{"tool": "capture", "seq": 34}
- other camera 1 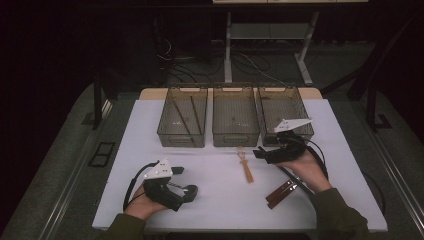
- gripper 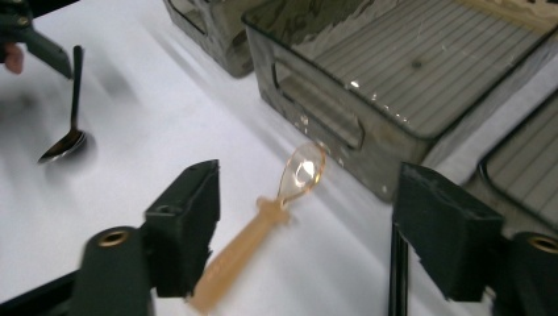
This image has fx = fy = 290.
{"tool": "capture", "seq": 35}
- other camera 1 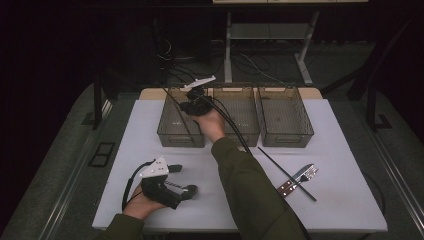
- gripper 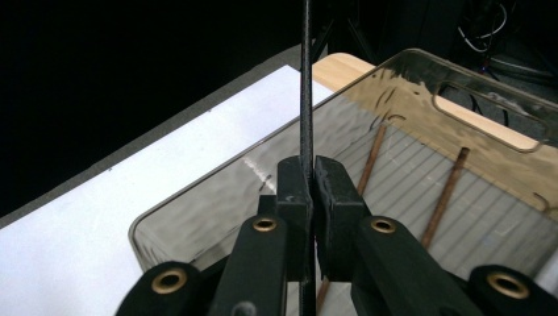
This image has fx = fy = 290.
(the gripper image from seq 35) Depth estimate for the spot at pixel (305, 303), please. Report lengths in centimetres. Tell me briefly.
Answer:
Close to 8.1 cm.
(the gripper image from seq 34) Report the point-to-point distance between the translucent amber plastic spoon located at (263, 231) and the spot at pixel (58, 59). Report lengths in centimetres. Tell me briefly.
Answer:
Just about 21.4 cm.
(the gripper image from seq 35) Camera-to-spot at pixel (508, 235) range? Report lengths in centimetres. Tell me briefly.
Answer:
Roughly 21.0 cm from the viewpoint.
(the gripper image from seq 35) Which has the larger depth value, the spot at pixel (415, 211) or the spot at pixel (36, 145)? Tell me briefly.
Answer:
The spot at pixel (36, 145) is further away.
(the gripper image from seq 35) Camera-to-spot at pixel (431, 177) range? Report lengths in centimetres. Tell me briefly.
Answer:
The camera is 24.8 cm from the spot at pixel (431, 177).
